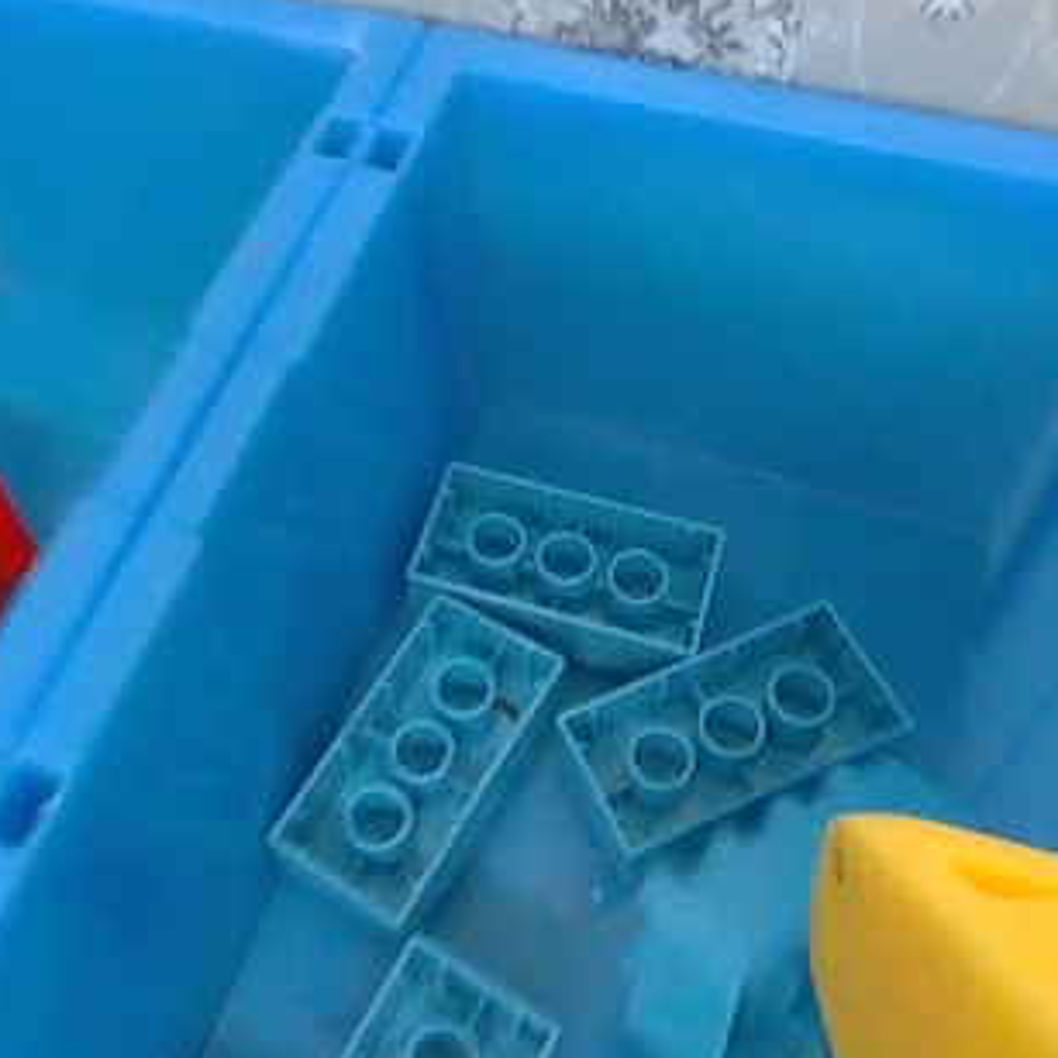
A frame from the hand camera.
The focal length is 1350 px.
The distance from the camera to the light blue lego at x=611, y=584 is 28.9 centimeters.
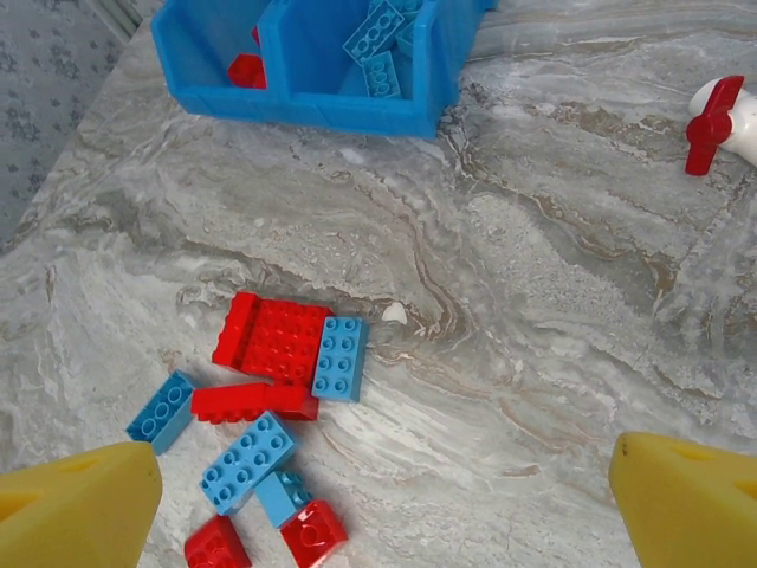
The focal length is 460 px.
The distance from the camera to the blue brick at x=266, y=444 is 32.0 centimeters.
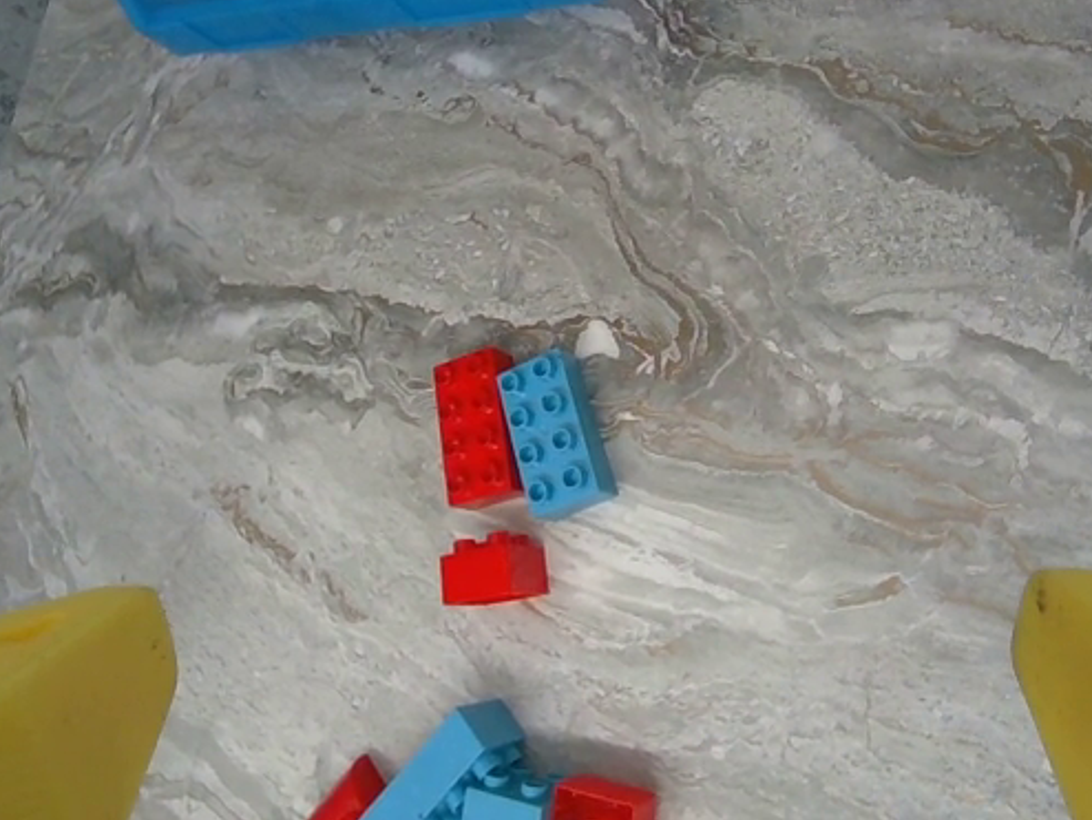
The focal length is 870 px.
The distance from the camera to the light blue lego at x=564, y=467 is 34.1 centimeters.
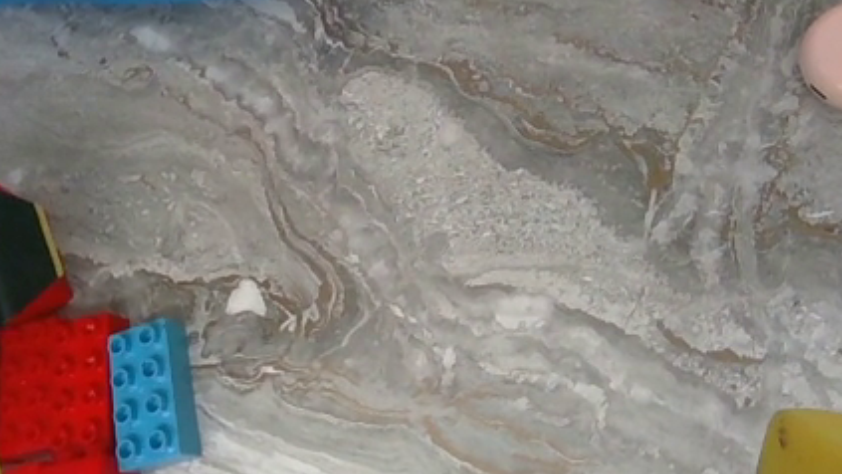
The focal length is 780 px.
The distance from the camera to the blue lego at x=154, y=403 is 34.9 centimeters.
